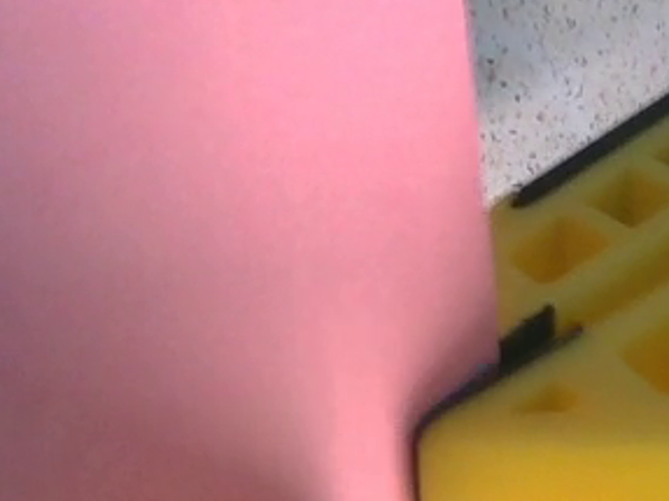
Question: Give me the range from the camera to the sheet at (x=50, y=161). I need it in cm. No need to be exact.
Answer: 7cm

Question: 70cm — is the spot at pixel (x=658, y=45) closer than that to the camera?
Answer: yes

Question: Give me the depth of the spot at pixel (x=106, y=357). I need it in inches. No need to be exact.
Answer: 3in

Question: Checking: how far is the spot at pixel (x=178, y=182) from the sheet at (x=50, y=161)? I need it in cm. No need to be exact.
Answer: 1cm

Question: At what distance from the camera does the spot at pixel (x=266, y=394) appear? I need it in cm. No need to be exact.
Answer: 9cm

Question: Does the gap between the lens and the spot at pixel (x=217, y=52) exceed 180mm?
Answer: no

